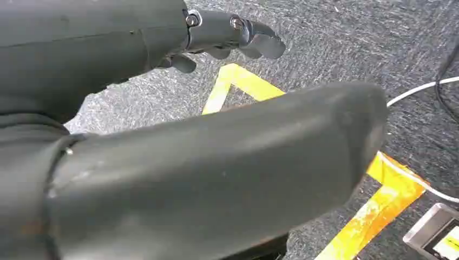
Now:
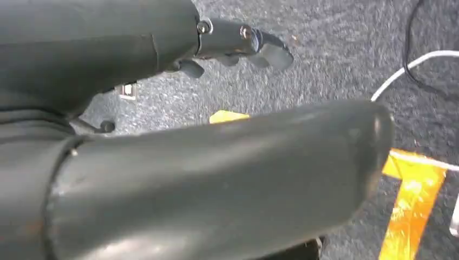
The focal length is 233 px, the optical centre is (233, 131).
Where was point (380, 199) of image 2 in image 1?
[355, 195]
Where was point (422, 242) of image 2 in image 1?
[374, 239]
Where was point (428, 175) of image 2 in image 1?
[407, 188]
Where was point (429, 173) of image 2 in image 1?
[409, 187]
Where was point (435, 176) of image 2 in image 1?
[413, 191]
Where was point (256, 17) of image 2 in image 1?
out of view
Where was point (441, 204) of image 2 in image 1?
[406, 215]
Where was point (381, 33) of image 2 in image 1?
[431, 36]
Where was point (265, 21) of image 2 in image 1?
out of view
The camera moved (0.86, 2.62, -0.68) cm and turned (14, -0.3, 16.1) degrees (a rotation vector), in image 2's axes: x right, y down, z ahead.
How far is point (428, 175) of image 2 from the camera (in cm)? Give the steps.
Match in image 1: (407, 188)
Lens distortion: small
With the camera's turn undone = (407, 188) rotated by (-14, 0.3, -16.1) degrees = (439, 196)
Shift in y = 196 − 175 = 21 px
Pixels from centre = 196 − 131 = 65 px
Depth = (focal length × move down − pixels from centre × move ahead) / shift = (233 × 2.62 − 65 × (-0.68)) / 21 = (610.46 − (-44.2)) / 21 = 654.66 / 21 = 31.2 cm
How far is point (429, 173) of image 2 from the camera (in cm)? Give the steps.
Match in image 1: (409, 187)
Lens distortion: small
With the camera's turn undone = (409, 187) rotated by (-14, 0.3, -16.1) degrees = (440, 194)
Shift in y = 194 − 173 = 21 px
Pixels from centre = 194 − 131 = 63 px
Depth = (focal length × move down − pixels from centre × move ahead) / shift = (233 × 2.62 − 63 × (-0.68)) / 21 = (610.46 − (-42.84)) / 21 = 653.3 / 21 = 31.1 cm
